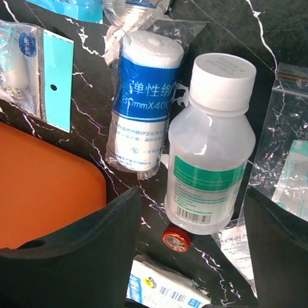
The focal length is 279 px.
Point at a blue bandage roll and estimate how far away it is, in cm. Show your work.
Location: (138, 122)
Edges: (114, 98), (168, 110)
Size in the image = √((168 − 114)² + (110 − 98)²) = 55 px
Real size ≈ 3.0 cm
Distance = focal length × real size ÷ size in the image = 279 × 3.0 ÷ 55 = 15.2 cm
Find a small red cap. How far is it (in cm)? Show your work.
Location: (177, 238)
Edges: (163, 232), (190, 246)
Size in the image = √((190 − 163)² + (246 − 232)²) = 30 px
Real size ≈ 2.6 cm
Distance = focal length × real size ÷ size in the image = 279 × 2.6 ÷ 30 = 24.2 cm
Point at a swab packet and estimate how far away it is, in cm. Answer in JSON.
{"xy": [0, 58], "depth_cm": 18.5}
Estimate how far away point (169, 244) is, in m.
0.255
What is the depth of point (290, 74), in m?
0.139
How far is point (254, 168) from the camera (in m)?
0.180
